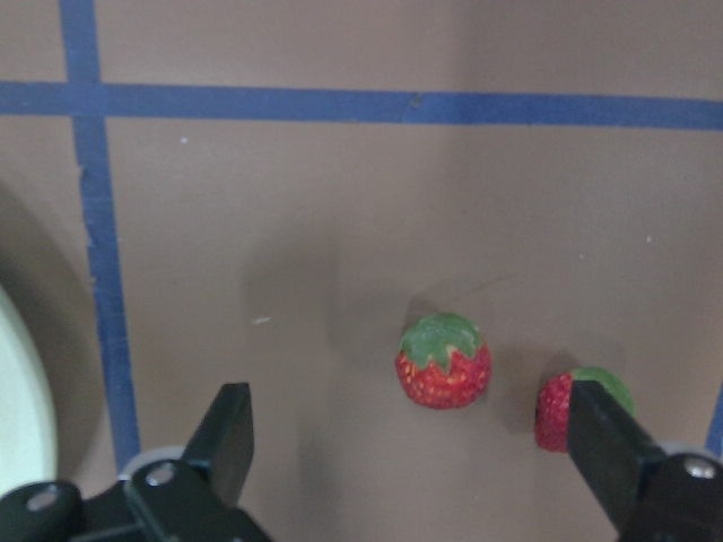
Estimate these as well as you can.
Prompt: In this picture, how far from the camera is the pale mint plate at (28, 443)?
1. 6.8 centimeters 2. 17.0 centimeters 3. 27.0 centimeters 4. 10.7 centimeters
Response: 2

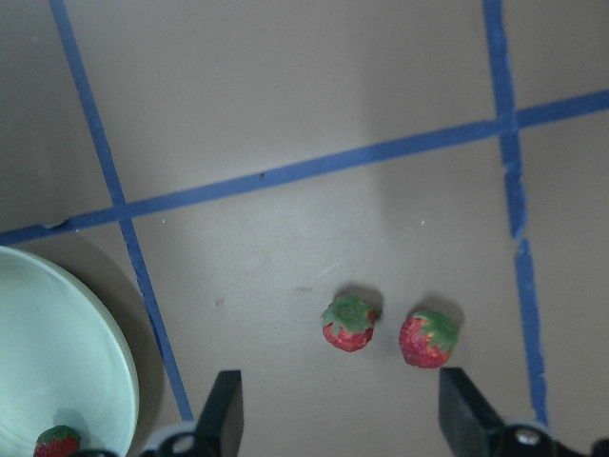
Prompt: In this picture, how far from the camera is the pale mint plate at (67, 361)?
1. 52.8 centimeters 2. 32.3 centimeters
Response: 2

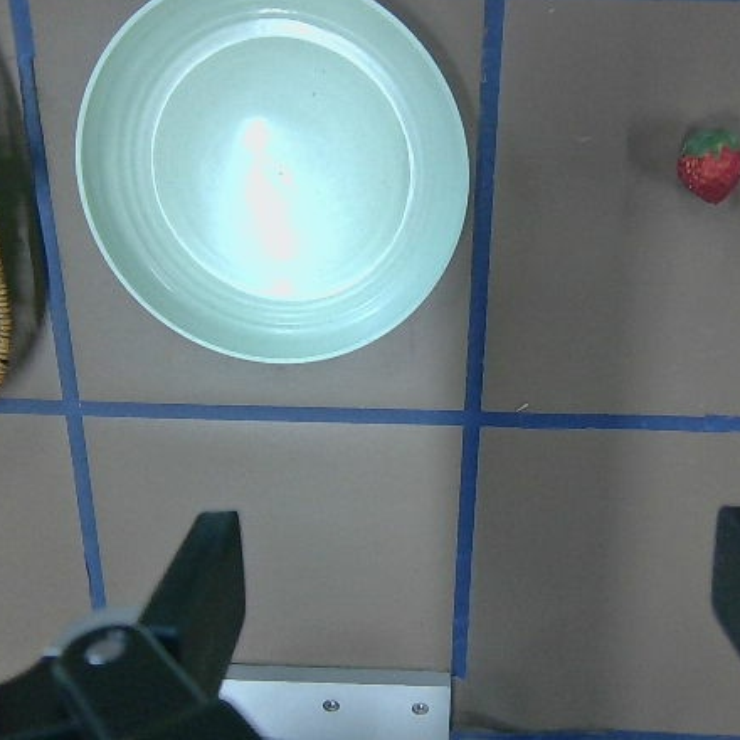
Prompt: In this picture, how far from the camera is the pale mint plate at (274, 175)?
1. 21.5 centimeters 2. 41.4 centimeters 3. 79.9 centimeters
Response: 2

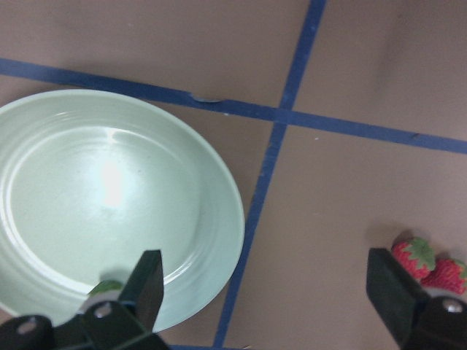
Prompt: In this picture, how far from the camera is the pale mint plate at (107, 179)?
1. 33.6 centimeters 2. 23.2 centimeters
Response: 2

